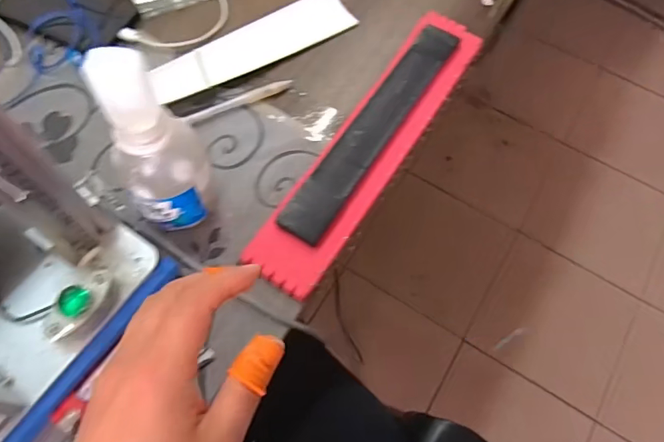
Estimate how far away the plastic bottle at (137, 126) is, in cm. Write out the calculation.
Edges: (109, 46), (191, 228)
Actual size ≈ 14.9 cm
Apparent size = √((191 - 109)² + (228 - 46)²) = 200 px
Focal length ≈ 490 px
Depth = focal length · actual size / apparent size = 490 · 14.9 / 200 = 36.5 cm
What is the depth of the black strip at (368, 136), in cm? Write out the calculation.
Edges: (447, 31), (293, 236)
Actual size ≈ 24.4 cm
Apparent size = √((447 - 293)² + (236 - 31)²) = 256 px
Depth = focal length · actual size / apparent size = 490 · 24.4 / 256 = 46.7 cm
